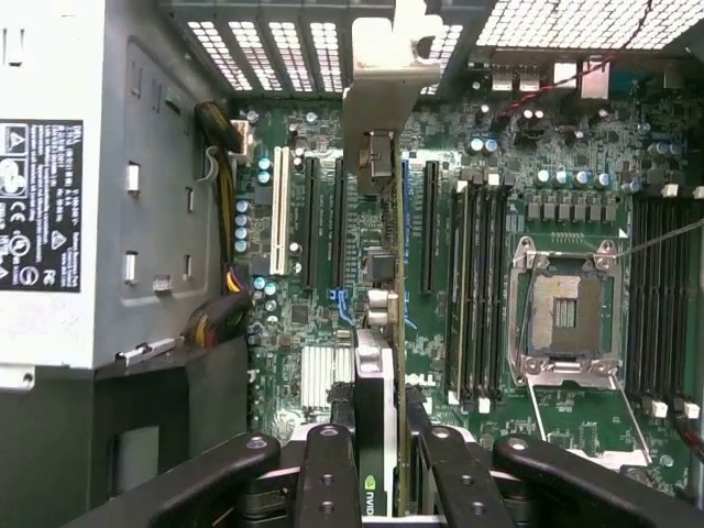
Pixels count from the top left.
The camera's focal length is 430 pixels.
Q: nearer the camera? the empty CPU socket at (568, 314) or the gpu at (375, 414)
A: The gpu.
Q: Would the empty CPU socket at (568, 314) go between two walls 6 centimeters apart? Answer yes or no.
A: No.
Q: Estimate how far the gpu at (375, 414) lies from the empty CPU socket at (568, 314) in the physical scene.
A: 220 millimeters.
